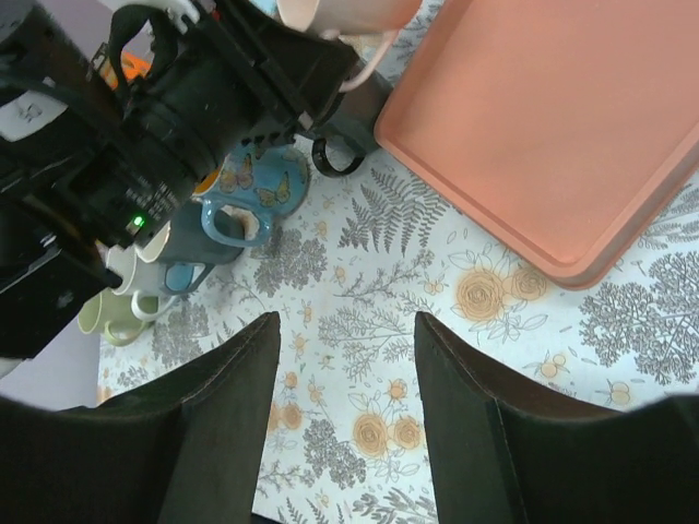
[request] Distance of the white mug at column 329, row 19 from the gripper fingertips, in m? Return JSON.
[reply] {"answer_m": 0.230}
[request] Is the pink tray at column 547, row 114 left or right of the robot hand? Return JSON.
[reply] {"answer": "right"}
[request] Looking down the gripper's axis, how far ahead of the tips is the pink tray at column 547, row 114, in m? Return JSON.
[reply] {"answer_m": 0.219}
